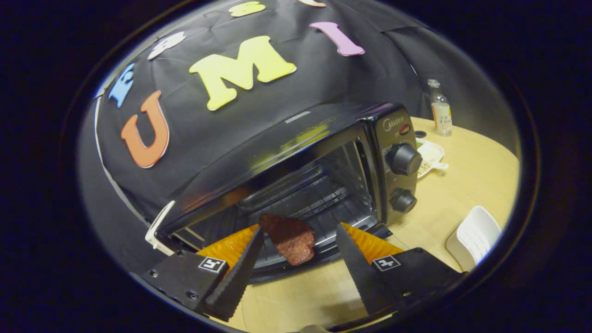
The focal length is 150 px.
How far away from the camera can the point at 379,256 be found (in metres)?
0.074

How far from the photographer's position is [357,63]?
439 mm

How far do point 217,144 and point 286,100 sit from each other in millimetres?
289

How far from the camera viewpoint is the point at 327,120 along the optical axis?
14.5 centimetres

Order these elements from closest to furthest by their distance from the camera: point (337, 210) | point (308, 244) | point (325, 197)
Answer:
point (308, 244)
point (337, 210)
point (325, 197)

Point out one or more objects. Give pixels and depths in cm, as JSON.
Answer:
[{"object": "toaster oven", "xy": [323, 138], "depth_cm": 10.4}]

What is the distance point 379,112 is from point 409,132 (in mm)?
45

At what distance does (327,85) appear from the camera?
0.459m

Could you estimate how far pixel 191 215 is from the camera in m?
0.107

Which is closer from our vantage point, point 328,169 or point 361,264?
point 361,264

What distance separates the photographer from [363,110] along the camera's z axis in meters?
0.121

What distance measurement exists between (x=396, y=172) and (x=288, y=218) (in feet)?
0.507

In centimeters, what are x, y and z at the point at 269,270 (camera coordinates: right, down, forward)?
(-4.5, 17.0, 16.4)

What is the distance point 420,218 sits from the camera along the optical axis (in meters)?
0.167

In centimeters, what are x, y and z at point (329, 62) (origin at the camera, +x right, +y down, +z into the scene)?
(11.5, -47.7, 42.7)

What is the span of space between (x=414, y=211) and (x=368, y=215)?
97 millimetres

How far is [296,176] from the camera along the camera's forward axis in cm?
33.9

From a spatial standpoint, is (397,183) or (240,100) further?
(240,100)
